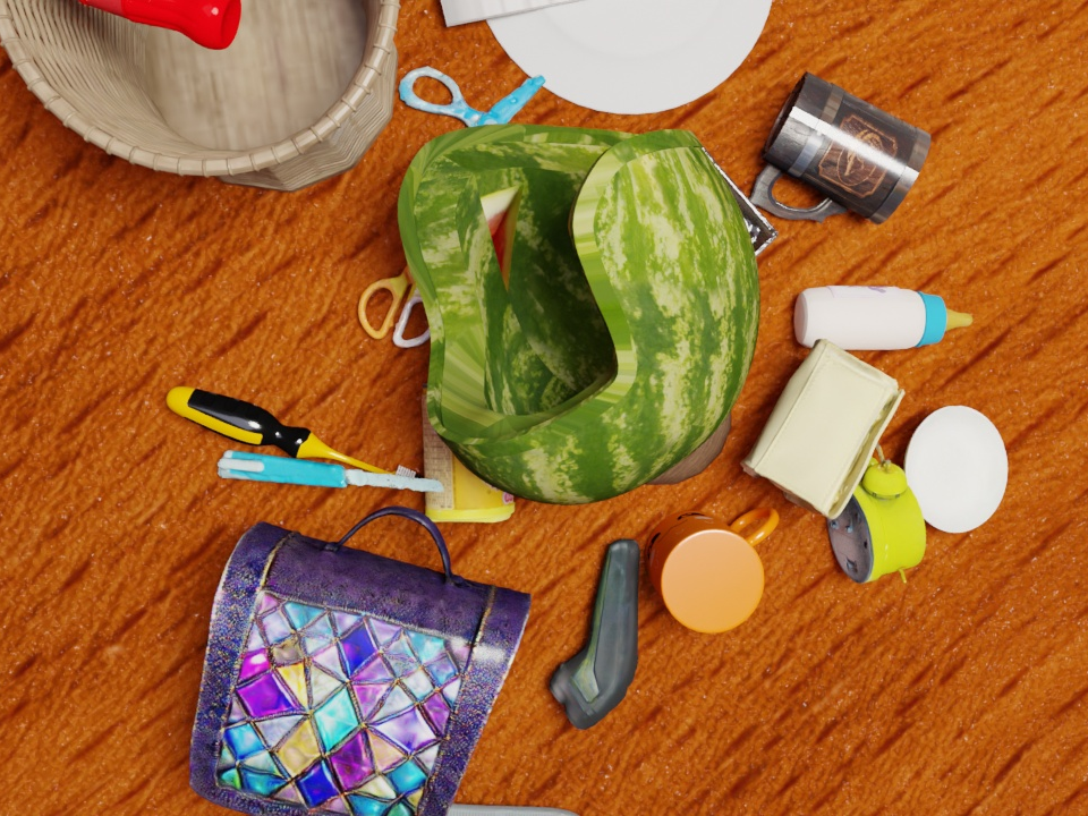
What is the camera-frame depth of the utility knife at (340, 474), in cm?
77.4
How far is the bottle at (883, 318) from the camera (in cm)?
84.2
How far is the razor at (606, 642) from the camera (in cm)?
82.5
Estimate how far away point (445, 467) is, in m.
0.757
